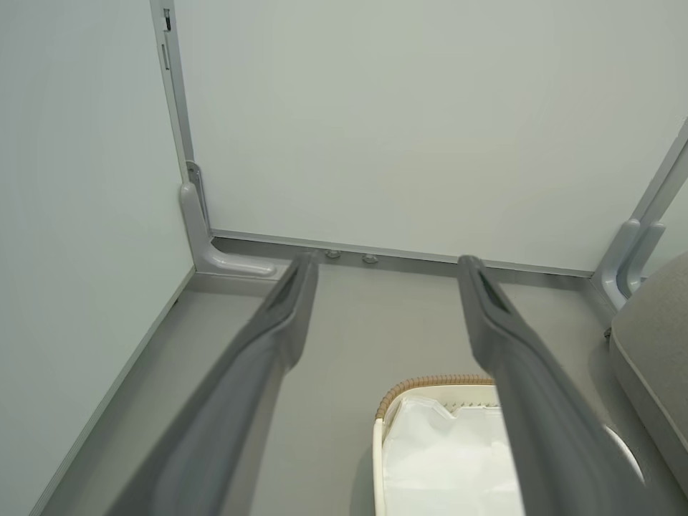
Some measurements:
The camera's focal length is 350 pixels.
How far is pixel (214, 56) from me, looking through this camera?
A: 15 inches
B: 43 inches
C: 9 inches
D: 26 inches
D
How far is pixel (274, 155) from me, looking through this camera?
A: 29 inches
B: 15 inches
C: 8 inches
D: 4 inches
A
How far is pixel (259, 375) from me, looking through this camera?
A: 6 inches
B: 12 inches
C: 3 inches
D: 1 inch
C
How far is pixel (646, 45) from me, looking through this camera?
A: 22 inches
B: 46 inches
A
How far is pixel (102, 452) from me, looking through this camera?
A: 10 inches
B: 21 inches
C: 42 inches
B
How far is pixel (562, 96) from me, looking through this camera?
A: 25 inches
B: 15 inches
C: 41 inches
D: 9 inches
A
